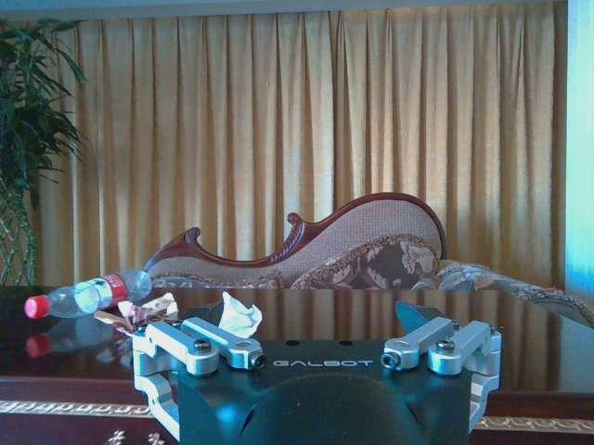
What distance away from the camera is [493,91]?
2446mm

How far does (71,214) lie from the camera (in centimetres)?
260.9

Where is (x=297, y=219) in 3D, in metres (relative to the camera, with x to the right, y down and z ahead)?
(0.021, -0.028, 2.000)

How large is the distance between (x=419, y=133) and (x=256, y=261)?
1.44 meters

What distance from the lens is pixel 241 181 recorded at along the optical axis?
2.53 metres

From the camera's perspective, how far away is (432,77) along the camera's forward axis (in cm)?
247.2

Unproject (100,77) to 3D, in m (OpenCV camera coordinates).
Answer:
(-1.376, -1.050, 2.568)

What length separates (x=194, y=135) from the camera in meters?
2.55

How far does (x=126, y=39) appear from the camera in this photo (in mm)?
2552

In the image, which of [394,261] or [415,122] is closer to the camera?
[394,261]

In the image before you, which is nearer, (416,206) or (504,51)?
(416,206)

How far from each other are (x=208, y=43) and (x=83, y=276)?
1.87 metres

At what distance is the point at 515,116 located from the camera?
2.46 m

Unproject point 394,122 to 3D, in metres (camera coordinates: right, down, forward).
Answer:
(0.698, -0.701, 2.502)

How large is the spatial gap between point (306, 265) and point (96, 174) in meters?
1.74

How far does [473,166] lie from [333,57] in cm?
121.4

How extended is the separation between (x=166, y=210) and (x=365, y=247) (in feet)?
5.00

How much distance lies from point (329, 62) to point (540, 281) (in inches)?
80.20

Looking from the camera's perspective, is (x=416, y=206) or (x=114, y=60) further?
(x=114, y=60)

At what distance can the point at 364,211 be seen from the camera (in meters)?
1.95

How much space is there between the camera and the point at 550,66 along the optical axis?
7.908 feet
